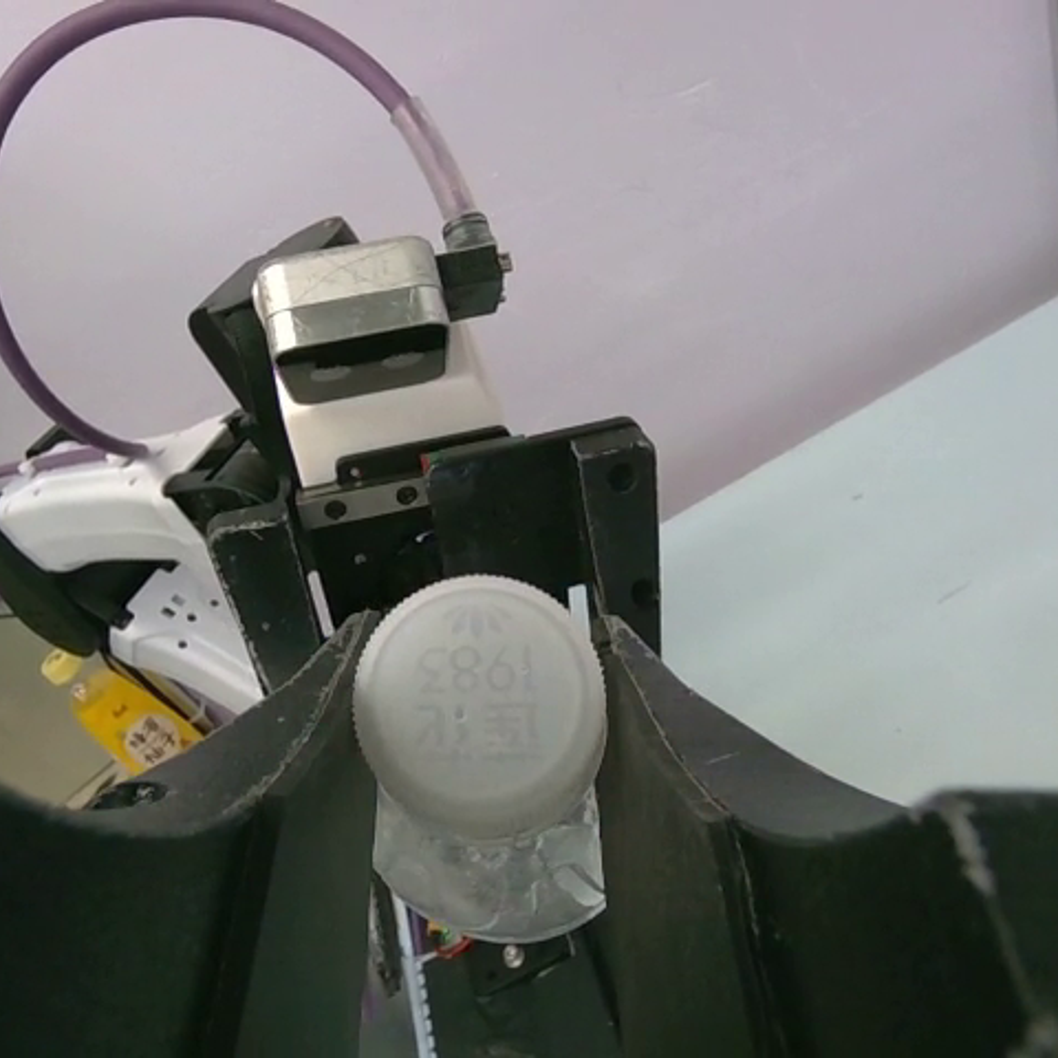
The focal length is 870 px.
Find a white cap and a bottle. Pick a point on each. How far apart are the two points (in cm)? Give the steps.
White cap: pixel (479, 684), depth: about 11.4 cm
Bottle: pixel (142, 732), depth: about 75.2 cm
Gap across the image: about 34.5 cm
Depth gap = 75.2 - 11.4 = 63.8 cm
Total distance = sqrt(gap across the image^2 + depth gap^2) = sqrt(34.5^2 + 63.8^2) = 72.5 cm
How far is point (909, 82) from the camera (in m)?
0.73
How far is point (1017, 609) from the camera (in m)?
0.59
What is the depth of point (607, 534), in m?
0.23
